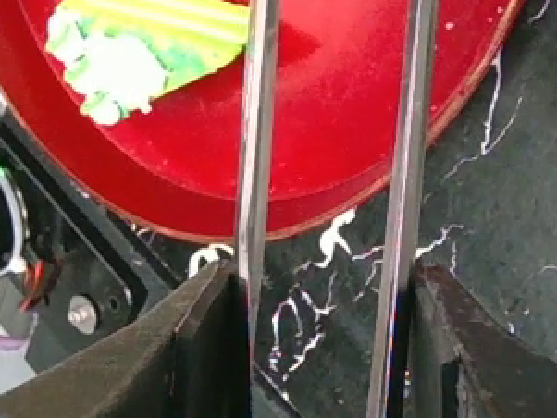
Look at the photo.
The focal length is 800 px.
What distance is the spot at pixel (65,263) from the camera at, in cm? 41.5cm
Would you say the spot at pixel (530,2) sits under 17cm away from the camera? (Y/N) N
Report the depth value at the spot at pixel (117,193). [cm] 33.9cm
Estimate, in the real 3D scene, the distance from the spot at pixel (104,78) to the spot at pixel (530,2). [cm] 15.0cm
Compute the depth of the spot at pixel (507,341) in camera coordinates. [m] 0.100m
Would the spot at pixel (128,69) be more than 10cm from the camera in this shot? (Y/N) Y
